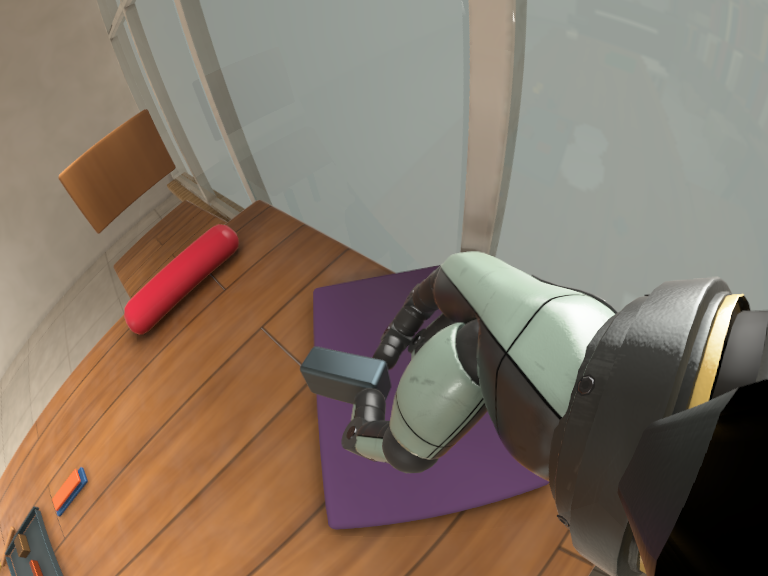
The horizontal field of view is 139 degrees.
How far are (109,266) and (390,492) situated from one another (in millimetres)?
2759

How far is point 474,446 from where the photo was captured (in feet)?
0.957

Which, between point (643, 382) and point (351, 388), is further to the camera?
point (351, 388)

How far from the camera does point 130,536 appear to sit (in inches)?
9.46

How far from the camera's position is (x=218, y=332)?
443mm

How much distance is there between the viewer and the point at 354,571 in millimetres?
236

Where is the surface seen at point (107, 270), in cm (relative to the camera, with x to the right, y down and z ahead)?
(-220.4, -13.9, 184.6)

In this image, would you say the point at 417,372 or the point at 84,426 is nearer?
the point at 417,372

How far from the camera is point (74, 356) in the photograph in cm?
136.3

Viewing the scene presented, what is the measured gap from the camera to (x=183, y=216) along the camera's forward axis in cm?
116.1

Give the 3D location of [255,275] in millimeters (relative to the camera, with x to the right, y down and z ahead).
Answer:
(-218, -21, 508)

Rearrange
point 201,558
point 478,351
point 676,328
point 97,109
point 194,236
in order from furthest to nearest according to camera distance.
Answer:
point 97,109
point 194,236
point 201,558
point 478,351
point 676,328

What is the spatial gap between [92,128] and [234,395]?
2.696 meters

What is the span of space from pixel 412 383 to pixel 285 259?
470 mm

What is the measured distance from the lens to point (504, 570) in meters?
0.217

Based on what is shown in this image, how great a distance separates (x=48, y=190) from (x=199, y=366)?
2.655 meters

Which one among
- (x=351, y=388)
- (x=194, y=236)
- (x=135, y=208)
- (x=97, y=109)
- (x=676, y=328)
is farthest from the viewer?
(x=135, y=208)

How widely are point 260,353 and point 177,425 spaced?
16.8cm

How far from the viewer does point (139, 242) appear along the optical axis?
1108 mm

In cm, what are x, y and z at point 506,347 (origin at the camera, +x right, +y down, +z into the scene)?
(2.8, 1.4, 6.9)

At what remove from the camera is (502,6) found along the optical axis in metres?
0.208

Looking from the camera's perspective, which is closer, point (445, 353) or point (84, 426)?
point (445, 353)

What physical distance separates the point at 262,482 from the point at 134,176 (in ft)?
4.295
